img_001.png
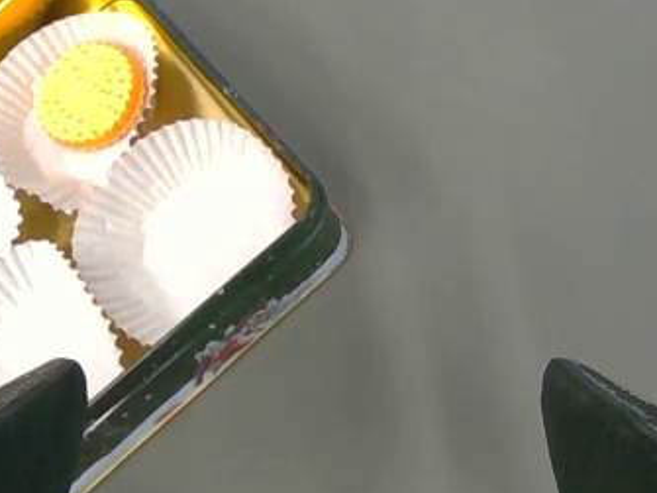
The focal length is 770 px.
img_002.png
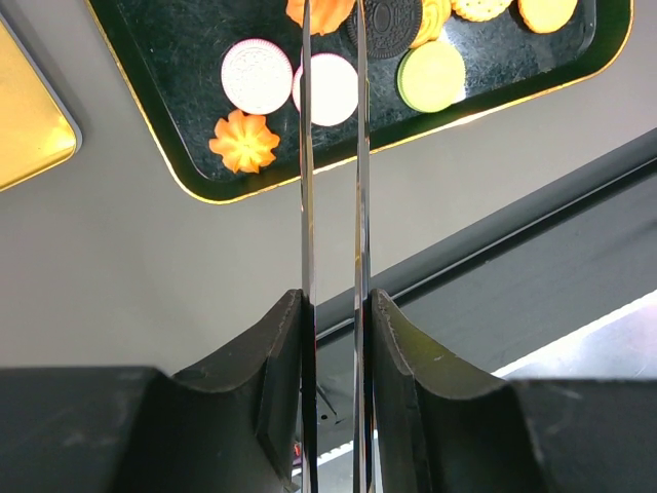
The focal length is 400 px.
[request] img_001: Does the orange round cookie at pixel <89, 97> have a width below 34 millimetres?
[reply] no
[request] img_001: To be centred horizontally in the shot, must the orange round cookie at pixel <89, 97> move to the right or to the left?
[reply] right
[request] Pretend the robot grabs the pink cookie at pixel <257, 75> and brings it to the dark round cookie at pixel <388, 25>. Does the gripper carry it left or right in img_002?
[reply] right
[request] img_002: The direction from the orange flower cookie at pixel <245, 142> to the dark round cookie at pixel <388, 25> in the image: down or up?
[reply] up
